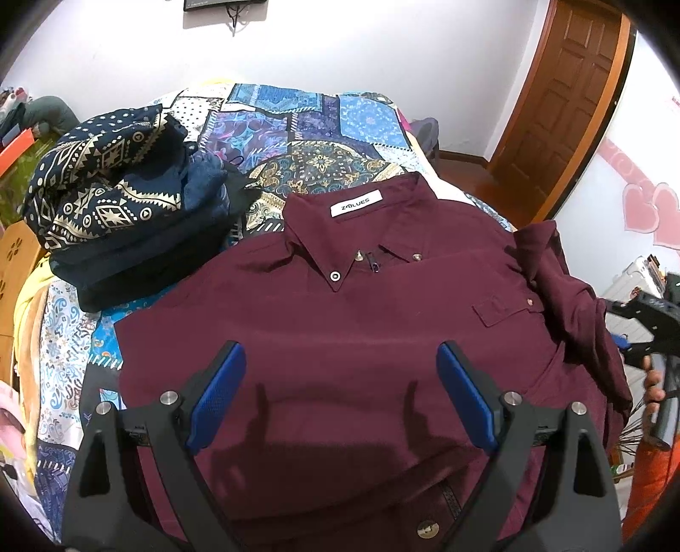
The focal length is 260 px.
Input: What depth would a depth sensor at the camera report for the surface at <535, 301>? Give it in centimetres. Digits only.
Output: 21.6
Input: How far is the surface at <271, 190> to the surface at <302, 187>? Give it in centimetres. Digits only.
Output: 4.5
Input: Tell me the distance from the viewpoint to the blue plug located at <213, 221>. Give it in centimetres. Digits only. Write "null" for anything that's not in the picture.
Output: null
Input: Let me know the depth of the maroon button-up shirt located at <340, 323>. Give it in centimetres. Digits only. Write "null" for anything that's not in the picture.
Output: 21.3
